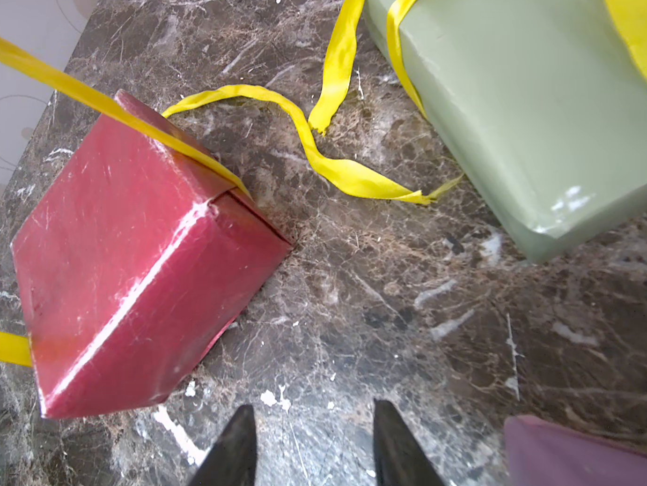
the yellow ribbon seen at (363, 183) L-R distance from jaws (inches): right 1
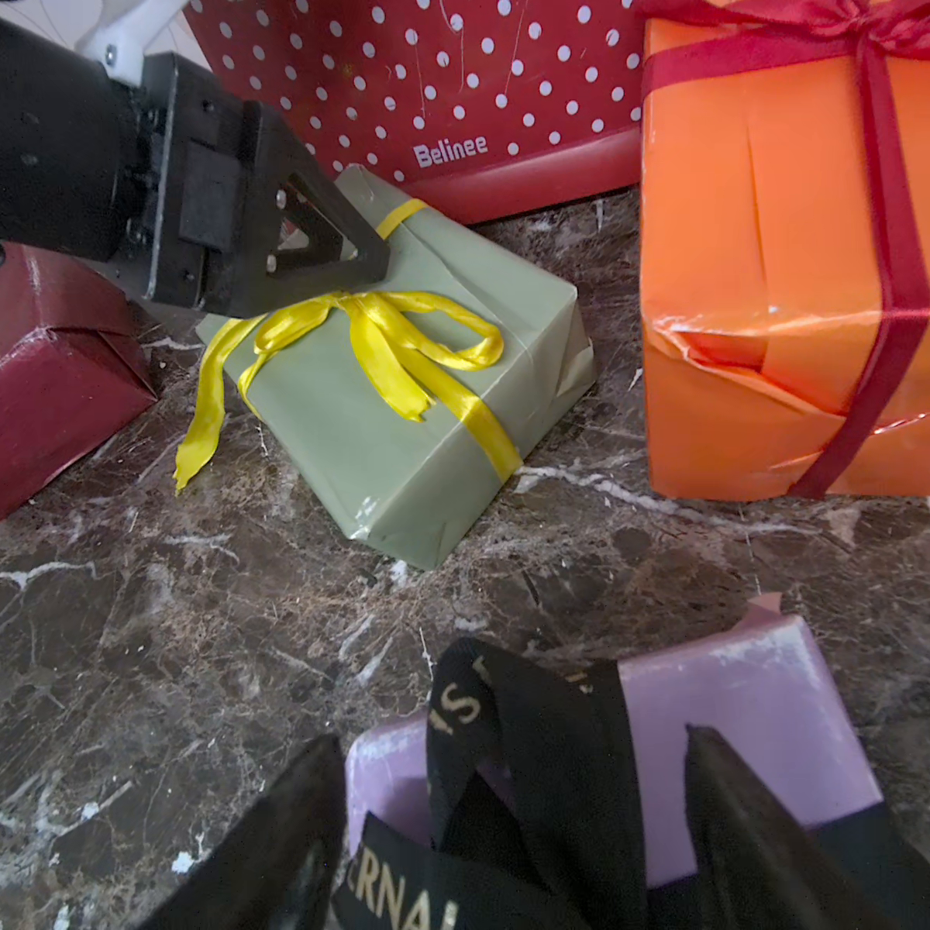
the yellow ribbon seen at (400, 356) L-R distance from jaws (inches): left 2
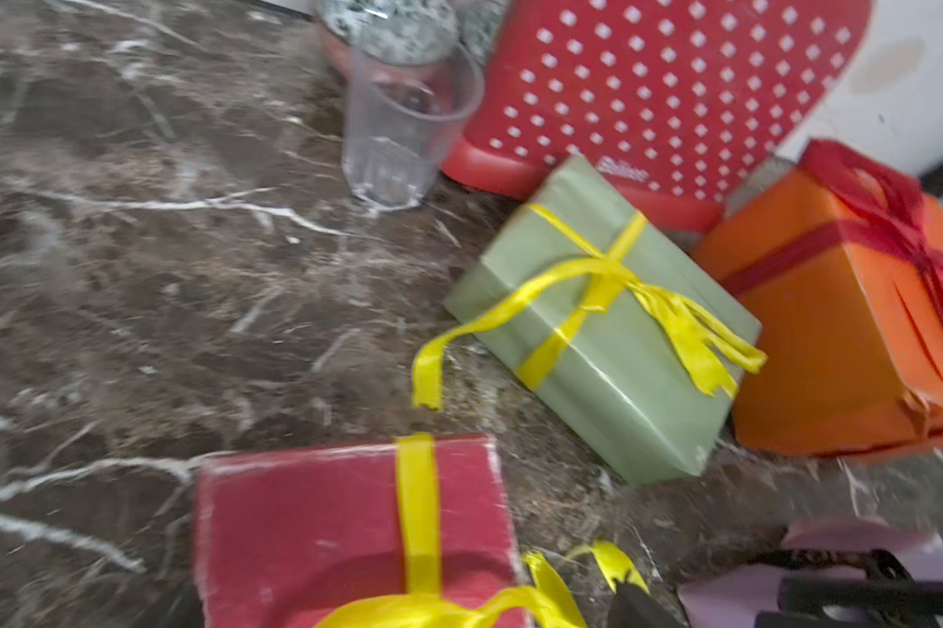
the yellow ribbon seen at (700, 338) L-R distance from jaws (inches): right 7
